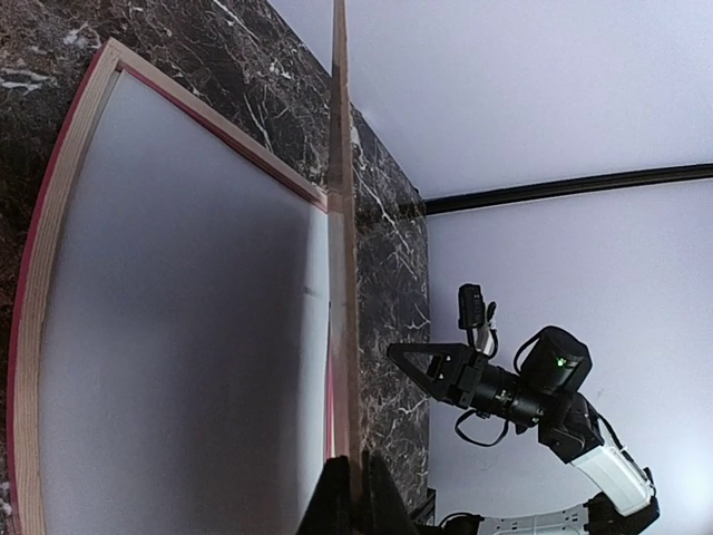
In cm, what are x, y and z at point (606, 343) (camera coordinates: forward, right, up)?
(72.0, 59.1, -17.0)

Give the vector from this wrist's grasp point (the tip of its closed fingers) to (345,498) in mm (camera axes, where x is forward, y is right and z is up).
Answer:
(-20, -3, 5)

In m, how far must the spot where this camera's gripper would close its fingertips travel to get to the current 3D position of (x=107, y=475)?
0.188

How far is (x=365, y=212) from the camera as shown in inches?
23.20

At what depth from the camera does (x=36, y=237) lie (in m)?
0.158

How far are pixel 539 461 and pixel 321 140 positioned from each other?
796mm

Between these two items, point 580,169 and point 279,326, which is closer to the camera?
point 279,326

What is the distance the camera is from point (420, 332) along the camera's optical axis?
78.2cm

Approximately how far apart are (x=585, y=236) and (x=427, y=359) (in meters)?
0.645

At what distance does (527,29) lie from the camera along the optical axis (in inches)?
17.48

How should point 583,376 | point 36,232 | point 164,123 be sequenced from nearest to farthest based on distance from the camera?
point 36,232
point 164,123
point 583,376

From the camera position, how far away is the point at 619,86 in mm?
509

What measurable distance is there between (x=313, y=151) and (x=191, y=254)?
9.62 inches

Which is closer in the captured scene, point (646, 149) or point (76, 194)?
point (76, 194)

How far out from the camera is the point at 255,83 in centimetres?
36.5

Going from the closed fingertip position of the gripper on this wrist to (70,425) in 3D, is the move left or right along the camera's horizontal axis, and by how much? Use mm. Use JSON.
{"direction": "left", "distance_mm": 159}

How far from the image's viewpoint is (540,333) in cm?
39.1

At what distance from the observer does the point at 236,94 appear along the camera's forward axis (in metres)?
0.337

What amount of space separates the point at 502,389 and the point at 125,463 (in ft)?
1.237

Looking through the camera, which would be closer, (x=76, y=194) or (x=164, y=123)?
(x=76, y=194)

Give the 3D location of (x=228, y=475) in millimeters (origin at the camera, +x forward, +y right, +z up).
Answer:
(274, -97, -170)

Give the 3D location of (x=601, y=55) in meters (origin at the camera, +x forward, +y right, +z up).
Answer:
(0.456, 0.412, 0.346)

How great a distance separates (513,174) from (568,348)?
59.3cm

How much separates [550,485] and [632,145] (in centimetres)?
78.5

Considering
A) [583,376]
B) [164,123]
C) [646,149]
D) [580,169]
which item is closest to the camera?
[164,123]

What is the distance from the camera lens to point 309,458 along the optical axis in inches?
14.86

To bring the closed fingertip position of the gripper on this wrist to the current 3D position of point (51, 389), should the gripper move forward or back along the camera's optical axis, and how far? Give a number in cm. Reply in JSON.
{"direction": "forward", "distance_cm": 6.7}
